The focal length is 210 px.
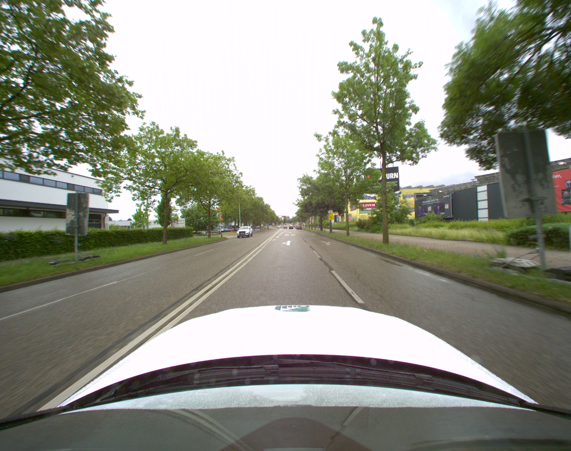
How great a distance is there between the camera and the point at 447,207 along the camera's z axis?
1130 inches

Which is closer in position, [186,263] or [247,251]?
[186,263]

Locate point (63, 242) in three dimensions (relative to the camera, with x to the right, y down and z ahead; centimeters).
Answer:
(-1512, 121, 1433)

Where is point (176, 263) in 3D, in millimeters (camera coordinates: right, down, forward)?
(-5342, 1841, 10132)

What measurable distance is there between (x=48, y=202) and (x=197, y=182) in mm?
23705

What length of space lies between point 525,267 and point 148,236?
27642 mm

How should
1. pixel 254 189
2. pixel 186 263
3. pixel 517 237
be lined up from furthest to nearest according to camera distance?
pixel 254 189 → pixel 517 237 → pixel 186 263

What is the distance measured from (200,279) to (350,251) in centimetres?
858

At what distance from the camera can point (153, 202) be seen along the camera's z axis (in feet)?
69.7

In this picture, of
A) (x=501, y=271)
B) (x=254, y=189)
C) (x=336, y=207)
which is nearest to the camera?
(x=501, y=271)

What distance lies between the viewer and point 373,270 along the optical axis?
23.6ft

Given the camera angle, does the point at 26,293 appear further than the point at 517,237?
No

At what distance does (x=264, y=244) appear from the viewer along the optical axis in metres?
17.5

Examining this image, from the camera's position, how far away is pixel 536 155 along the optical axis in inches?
201

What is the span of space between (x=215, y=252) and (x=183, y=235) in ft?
66.5

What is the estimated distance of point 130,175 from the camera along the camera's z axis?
17.4 metres

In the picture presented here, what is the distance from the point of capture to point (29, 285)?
7.23 meters

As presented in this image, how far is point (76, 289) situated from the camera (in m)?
6.15

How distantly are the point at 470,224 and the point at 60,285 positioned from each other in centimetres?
2368

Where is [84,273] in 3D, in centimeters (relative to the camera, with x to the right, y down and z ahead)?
(-867, 204, 904)

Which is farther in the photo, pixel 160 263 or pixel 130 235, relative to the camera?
pixel 130 235

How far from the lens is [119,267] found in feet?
33.6

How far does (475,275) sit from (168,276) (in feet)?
29.6
